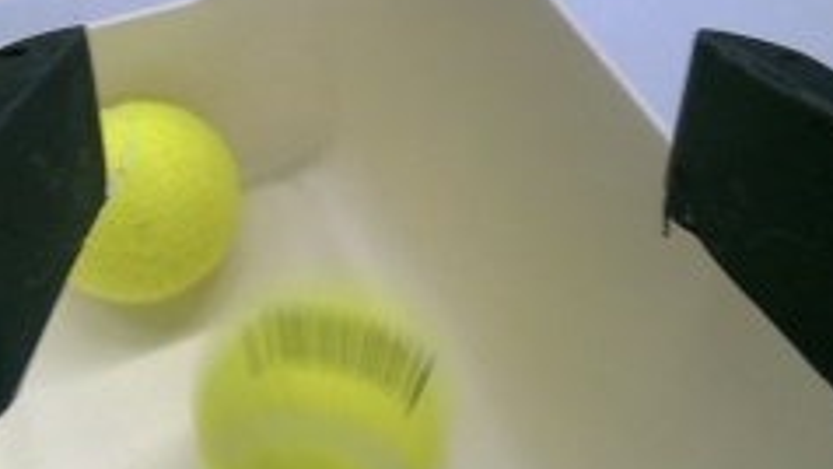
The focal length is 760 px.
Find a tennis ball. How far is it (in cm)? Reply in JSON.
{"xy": [162, 236], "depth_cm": 23.4}
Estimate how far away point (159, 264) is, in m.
0.24
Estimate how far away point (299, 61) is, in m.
0.27
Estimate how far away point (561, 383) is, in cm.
21.0
